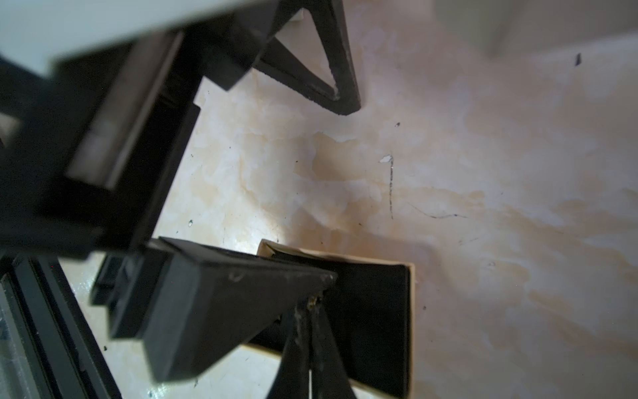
Between pixel (473, 154) and pixel (97, 316), the one lying at greater depth is pixel (97, 316).
From the lens, pixel (291, 288) is about 3 in away.
The distance from the camera to pixel (557, 300) is 4 in.
The distance separating pixel (97, 316) and pixel (291, 288) is roughly 8 in.
From the camera's viewpoint, the closer of pixel (310, 237) and pixel (63, 100) is pixel (63, 100).
